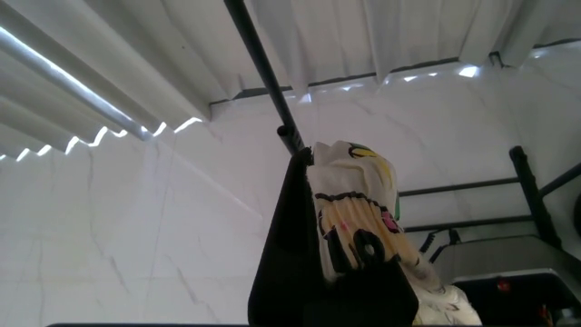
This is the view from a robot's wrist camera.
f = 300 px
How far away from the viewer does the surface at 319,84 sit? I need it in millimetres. 1492 millimetres
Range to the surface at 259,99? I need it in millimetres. 1570 millimetres
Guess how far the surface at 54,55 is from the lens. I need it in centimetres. 112.5 centimetres
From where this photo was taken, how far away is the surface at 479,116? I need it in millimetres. 1225 millimetres
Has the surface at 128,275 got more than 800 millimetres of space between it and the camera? yes
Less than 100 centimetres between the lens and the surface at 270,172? no
